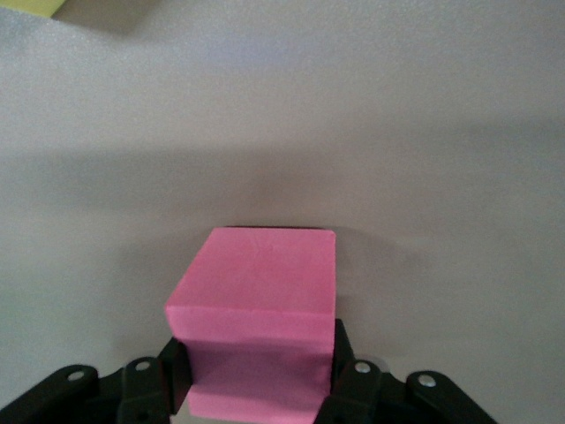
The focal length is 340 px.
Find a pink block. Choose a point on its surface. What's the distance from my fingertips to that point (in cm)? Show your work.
Where the fingertips would meet: at (263, 345), depth: about 16.4 cm
Pink block: at (250, 309), depth: about 11.5 cm
Ahead = object depth - fingertip depth = 11.5 - 16.4 = -4.9 cm
Right of the fingertips: about -0.1 cm
Down from the fingertips: about -3.1 cm
Distance = sqrt(ahead^2 + right^2 + down^2) = sqrt((-4.9)^2 + (-0.1)^2 + (-3.1)^2) = 5.8 cm
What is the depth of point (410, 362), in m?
0.20
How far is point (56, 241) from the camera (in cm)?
18.2
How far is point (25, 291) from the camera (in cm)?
19.6
